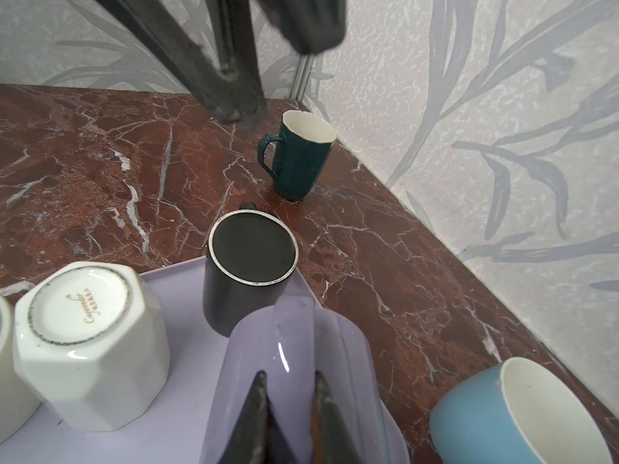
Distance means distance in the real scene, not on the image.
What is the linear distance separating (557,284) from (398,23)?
0.515 meters

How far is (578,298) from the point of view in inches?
16.71

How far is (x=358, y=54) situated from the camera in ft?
2.025

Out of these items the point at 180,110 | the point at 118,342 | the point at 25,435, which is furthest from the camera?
the point at 180,110

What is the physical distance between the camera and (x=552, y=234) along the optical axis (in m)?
0.432

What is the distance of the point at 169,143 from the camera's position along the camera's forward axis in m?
0.428

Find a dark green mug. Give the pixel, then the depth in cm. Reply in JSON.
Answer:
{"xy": [301, 160], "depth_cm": 37.7}

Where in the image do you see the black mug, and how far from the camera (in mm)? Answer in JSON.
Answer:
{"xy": [252, 257], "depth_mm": 217}

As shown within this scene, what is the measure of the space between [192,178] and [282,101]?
40.7cm

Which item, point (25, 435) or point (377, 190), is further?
point (377, 190)

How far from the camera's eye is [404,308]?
0.376 metres

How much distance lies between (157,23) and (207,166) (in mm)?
383

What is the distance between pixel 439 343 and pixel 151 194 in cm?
43.1

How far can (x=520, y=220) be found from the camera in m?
0.458

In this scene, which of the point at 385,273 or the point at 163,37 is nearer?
the point at 163,37

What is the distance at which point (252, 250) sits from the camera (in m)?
0.222

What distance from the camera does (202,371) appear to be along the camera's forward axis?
0.233 meters

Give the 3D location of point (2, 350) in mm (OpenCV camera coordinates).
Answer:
(-178, 64, 135)

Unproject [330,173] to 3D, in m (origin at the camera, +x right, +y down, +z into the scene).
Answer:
(0.041, -0.113, 0.544)
